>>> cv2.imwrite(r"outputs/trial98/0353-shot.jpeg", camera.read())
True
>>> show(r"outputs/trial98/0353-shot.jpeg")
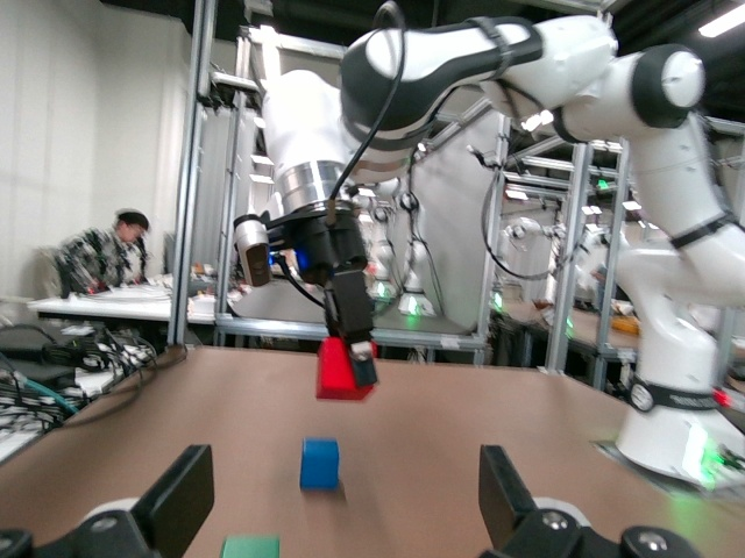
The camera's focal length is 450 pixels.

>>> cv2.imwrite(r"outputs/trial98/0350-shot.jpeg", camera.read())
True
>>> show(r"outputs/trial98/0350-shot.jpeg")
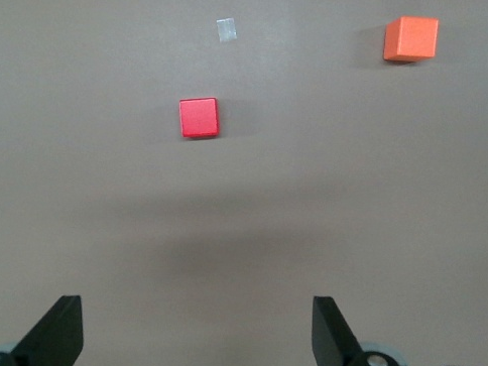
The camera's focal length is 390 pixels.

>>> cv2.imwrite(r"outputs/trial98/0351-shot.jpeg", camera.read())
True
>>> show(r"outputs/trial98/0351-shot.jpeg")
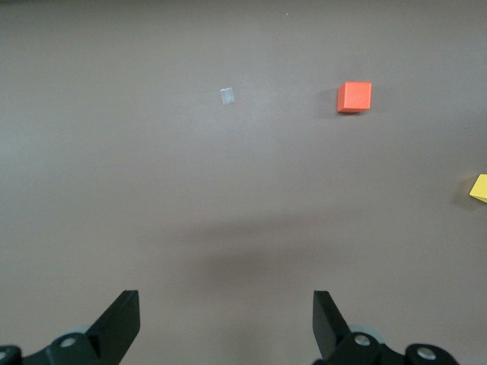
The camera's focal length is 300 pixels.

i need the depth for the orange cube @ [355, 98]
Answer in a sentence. The image puts the orange cube @ [355, 98] at a depth of 54 centimetres.
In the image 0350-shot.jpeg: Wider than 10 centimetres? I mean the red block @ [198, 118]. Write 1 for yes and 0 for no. 0
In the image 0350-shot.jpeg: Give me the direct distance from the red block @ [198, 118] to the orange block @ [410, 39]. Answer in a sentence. In the real scene, the red block @ [198, 118] and the orange block @ [410, 39] are separated by 29 centimetres, point to point.
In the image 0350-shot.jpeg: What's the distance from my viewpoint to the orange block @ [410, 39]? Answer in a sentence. From where the picture was taken, the orange block @ [410, 39] is about 49 centimetres away.
